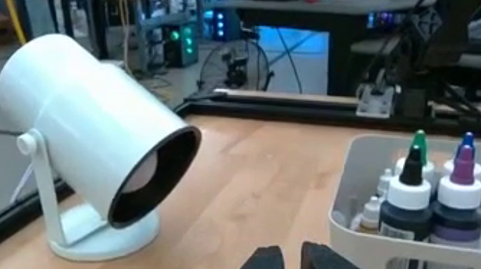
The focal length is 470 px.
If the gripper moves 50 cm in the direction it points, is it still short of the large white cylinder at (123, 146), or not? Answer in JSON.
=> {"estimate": false}
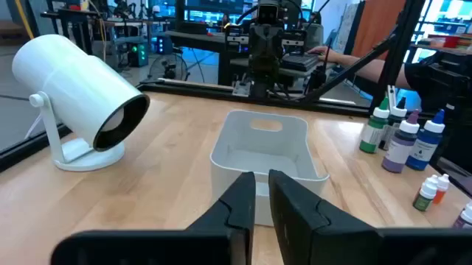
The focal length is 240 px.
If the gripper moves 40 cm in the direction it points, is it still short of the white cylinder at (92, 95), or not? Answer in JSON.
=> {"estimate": false}
